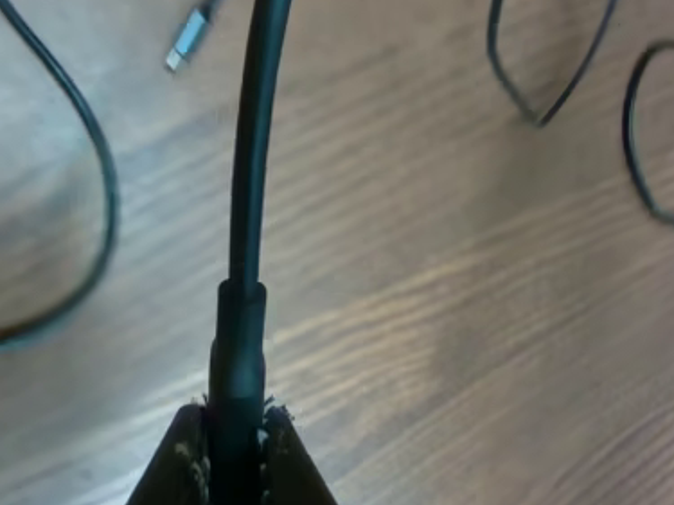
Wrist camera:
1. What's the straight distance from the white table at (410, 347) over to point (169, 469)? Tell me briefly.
The camera can't see the white table from here.
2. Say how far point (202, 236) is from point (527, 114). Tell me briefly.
They're about 215 mm apart.
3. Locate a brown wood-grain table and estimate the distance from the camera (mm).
(425, 356), 346 mm
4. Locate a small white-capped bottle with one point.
I can't answer that: there isn't a small white-capped bottle in the photo.
